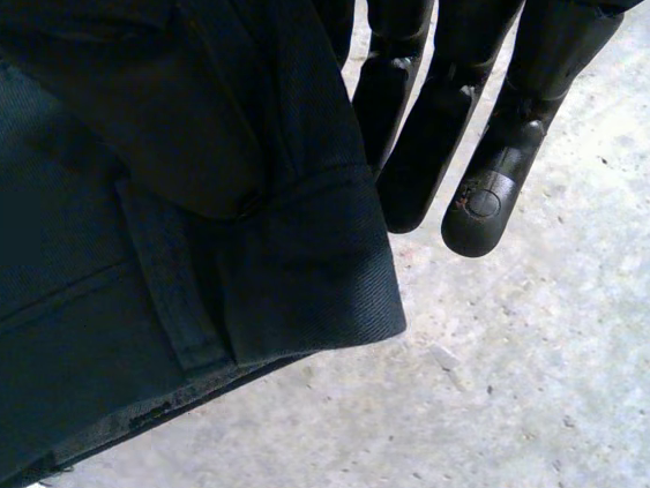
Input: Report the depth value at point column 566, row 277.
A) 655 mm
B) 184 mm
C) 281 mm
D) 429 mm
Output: A)
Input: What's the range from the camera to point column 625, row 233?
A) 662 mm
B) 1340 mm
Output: A)
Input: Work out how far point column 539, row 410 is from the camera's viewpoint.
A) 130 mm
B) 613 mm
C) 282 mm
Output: B)
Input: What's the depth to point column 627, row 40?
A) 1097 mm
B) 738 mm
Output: B)
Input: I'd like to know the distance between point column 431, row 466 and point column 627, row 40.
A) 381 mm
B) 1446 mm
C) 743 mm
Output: C)
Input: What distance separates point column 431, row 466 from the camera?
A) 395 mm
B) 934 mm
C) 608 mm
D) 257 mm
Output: C)
